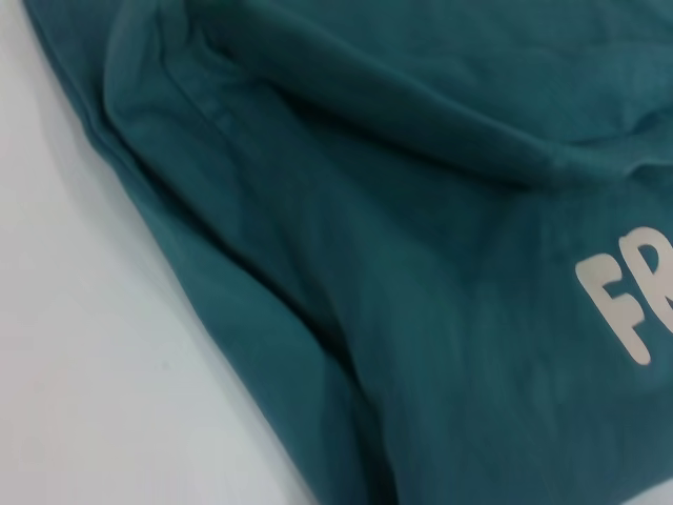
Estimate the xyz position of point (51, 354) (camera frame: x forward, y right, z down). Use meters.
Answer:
(0.192, -0.083, 0.029)

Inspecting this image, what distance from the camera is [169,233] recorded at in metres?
0.220

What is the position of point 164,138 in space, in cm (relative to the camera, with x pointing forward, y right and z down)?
(23.1, -5.9, -4.3)

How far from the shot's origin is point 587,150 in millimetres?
302

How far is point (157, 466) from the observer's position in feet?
0.621

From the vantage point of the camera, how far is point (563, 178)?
0.957ft

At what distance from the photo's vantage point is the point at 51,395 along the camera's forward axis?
0.187 meters

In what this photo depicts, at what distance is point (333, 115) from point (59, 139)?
0.106 metres

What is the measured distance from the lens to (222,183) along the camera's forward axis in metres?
0.232

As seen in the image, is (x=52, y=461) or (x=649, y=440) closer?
(x=52, y=461)

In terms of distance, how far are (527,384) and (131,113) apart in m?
0.175

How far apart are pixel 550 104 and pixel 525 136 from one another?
1.59 inches

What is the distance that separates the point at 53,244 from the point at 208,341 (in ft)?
0.190

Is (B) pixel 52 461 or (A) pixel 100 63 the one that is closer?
(B) pixel 52 461

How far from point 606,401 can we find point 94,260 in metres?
0.195

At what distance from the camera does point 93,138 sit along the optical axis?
0.742 feet

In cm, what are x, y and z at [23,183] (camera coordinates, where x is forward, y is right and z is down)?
(21.1, -10.0, -2.4)

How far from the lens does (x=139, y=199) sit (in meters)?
0.222

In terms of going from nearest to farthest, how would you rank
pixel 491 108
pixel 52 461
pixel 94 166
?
pixel 52 461 < pixel 94 166 < pixel 491 108

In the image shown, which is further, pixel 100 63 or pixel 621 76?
pixel 621 76

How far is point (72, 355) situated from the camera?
0.194m

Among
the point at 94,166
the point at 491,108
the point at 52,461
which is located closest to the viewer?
the point at 52,461
